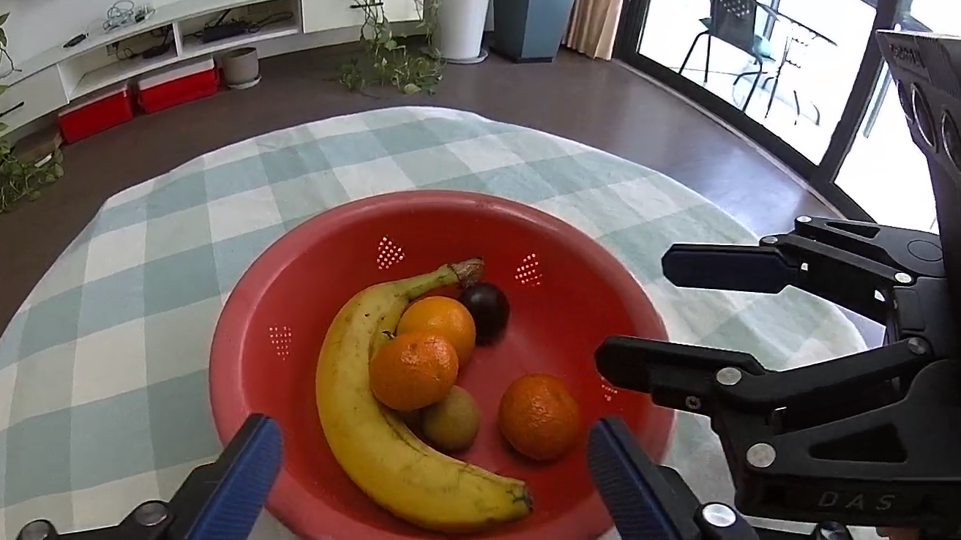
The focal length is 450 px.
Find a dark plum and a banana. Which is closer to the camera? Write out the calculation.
Dark plum: at (484, 312), depth ≈ 23.7 cm
Banana: at (366, 418), depth ≈ 18.0 cm
Depths: 18.0 < 23.7
Closer to the camera: banana
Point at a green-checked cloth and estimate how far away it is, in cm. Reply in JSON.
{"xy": [118, 308], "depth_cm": 24.5}
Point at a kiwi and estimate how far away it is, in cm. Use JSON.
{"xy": [451, 415], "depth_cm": 18.9}
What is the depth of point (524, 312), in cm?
25.0
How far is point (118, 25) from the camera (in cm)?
121.2
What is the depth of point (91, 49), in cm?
109.1
